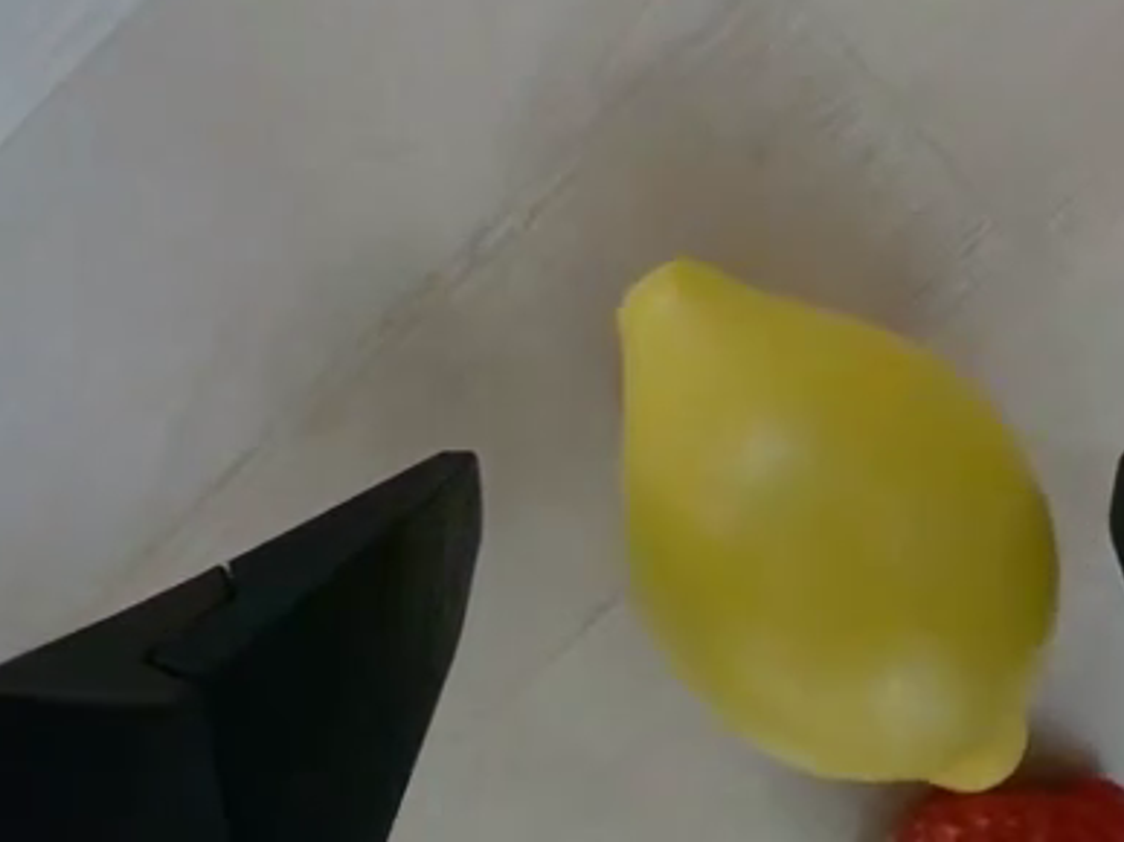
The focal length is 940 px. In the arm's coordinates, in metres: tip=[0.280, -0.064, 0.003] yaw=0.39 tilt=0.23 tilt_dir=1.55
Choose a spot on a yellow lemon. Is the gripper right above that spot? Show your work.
Yellow lemon: at (835, 506)
Spot straight below the gripper: (772, 493)
Error right in the picture ≈ 0.001 m
Error up in the picture ≈ 0.007 m
Picture right, in the arm's axes = (cos(yaw), sin(yaw)) = (cos(0.39), sin(0.39)) = (0.925, 0.380)
Picture up, in the arm's axes = (-sin(yaw), cos(yaw)) = (-0.380, 0.925)
Move = error right × picture right + error up × picture up = 0.001 × (0.925, 0.380) + 0.007 × (-0.380, 0.925) = (-0.002, 0.007) m
Target = tip + move = (0.280, -0.064) + (-0.002, 0.007) = (0.278, -0.057) m
Distance to move = √((-0.002)² + 0.007²) = 0.007 m
Lined up (within 0.02 m)? 0.007 < 0.02, so yes
